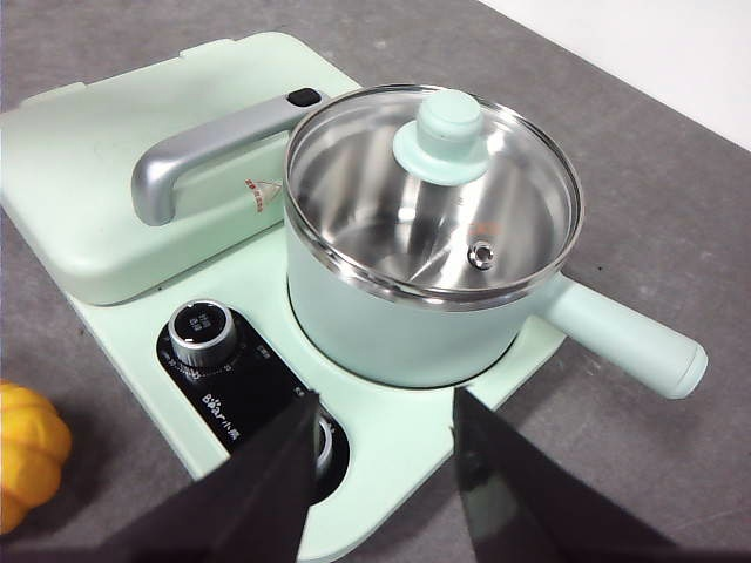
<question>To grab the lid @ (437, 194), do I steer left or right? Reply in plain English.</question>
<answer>For alignment with the lid @ (437, 194), the direction of travel is right.</answer>
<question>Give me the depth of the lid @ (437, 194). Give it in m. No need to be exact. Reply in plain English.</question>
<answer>In camera coordinates, the lid @ (437, 194) has a depth of 0.27 m.</answer>
